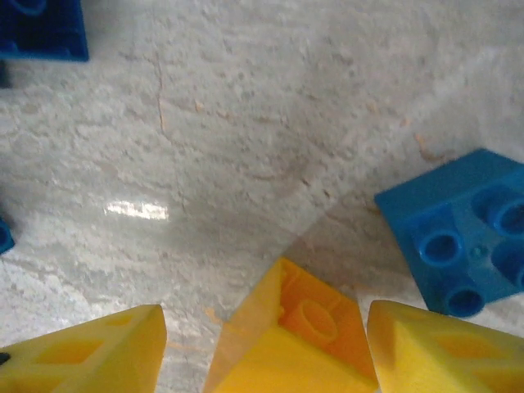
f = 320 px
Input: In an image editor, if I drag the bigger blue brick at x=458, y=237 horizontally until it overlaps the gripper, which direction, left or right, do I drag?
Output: left
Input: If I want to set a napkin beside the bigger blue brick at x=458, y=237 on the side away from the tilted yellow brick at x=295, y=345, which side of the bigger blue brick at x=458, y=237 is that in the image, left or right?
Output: right
